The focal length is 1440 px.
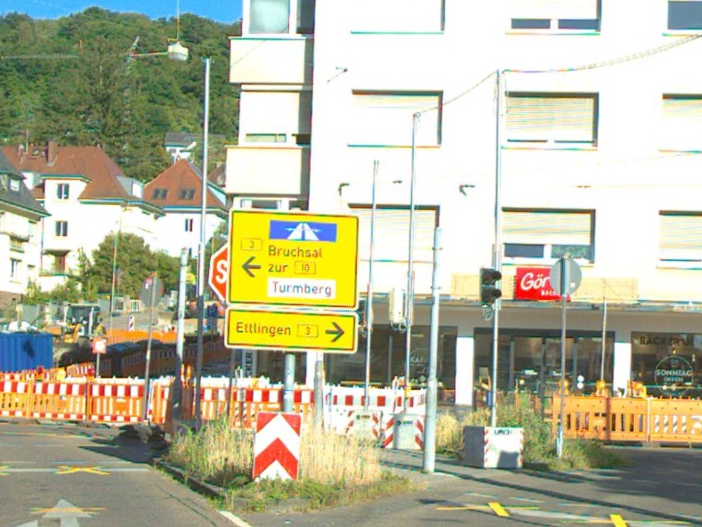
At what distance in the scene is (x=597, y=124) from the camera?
38680 millimetres

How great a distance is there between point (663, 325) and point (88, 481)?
2178cm

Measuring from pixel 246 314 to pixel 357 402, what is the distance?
1675 centimetres

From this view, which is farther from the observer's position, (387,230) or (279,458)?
(387,230)

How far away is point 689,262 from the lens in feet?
125

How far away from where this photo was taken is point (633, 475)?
22077 mm

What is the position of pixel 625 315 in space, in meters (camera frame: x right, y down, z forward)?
(7.31, 1.32, 37.89)

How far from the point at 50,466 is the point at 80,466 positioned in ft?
1.45

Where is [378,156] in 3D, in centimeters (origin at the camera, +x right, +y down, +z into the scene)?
(77, -277, 3944)

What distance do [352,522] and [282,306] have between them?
4.45 metres

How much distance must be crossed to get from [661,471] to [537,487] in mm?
4463

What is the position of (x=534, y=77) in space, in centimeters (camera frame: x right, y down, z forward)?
(495, -478, 3891)

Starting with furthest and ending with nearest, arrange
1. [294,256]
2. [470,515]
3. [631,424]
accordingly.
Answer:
[631,424] → [294,256] → [470,515]

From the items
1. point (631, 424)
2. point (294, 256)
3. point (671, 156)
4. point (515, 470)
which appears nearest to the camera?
point (294, 256)

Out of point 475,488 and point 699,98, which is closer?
point 475,488

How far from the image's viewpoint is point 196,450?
19.5 meters

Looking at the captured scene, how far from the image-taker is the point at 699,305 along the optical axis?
1481 inches

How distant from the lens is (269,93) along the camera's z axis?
1611 inches

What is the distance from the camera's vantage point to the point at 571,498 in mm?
18042

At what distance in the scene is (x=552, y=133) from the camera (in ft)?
128

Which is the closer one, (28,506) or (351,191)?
(28,506)

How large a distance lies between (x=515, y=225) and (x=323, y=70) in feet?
21.9

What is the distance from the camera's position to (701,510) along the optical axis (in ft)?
55.8
